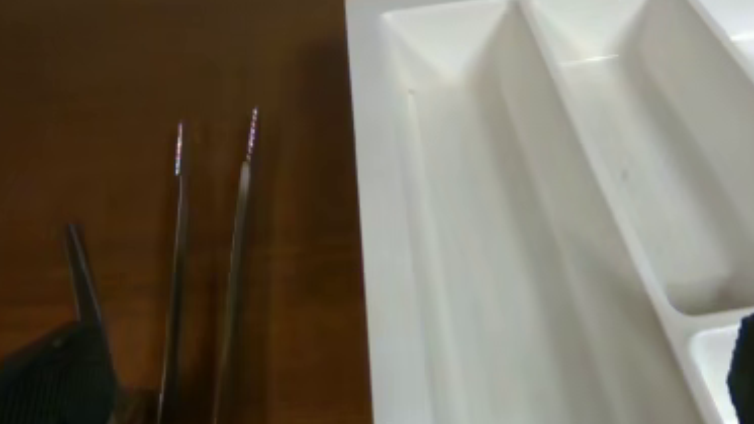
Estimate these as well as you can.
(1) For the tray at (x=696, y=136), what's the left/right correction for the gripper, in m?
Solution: 0.13 meters to the right
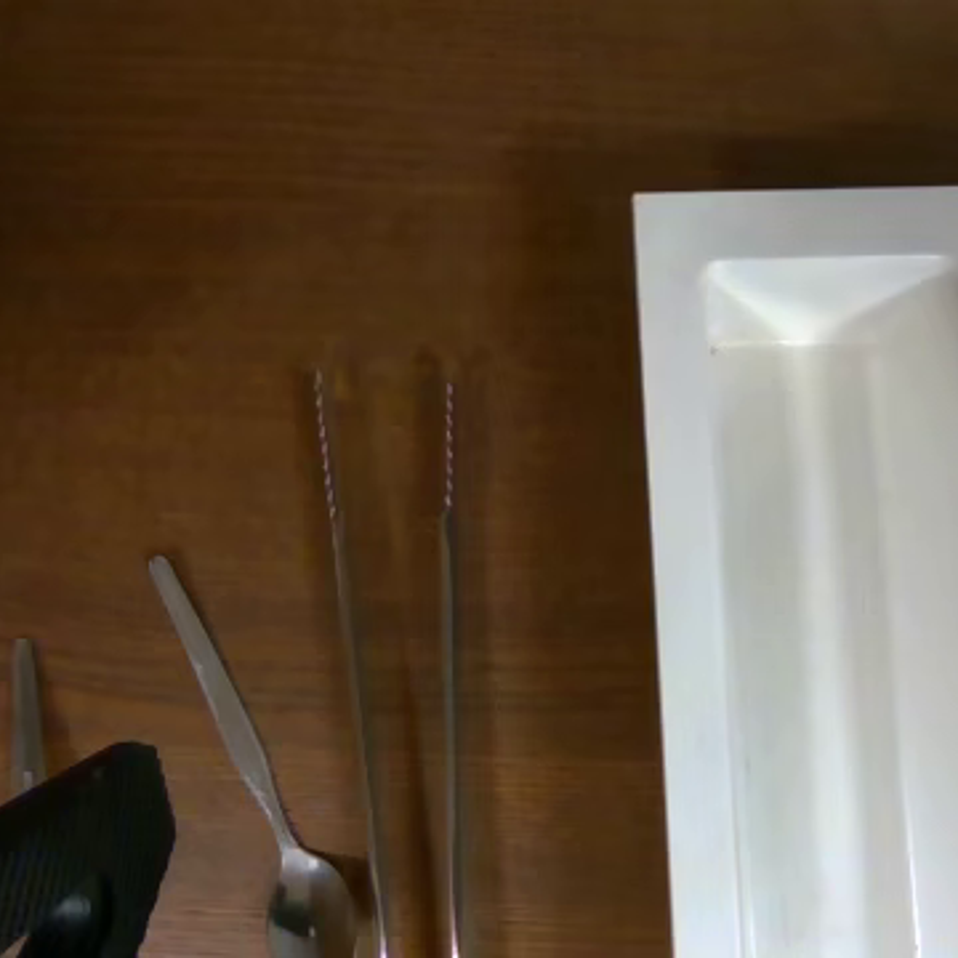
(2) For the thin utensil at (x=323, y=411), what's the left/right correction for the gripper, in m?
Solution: 0.08 meters to the left
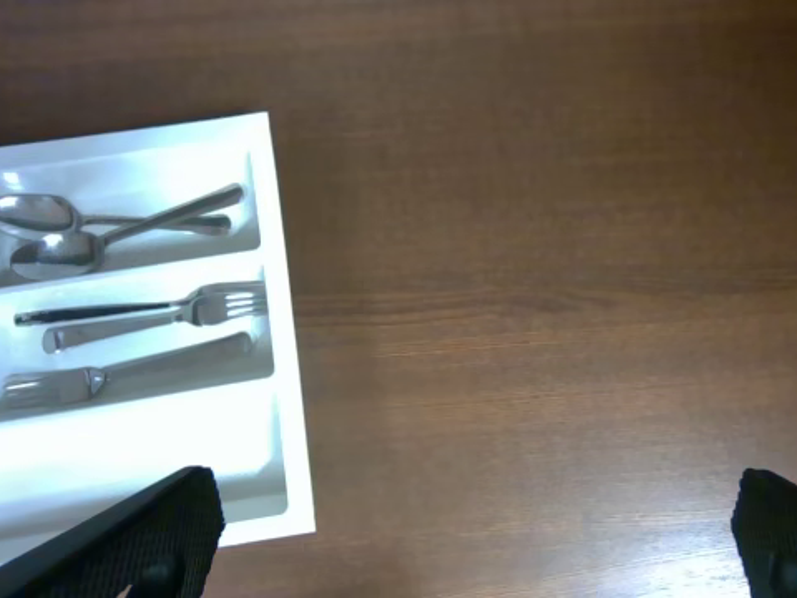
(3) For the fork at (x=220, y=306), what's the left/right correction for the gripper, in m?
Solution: 0.22 meters to the left
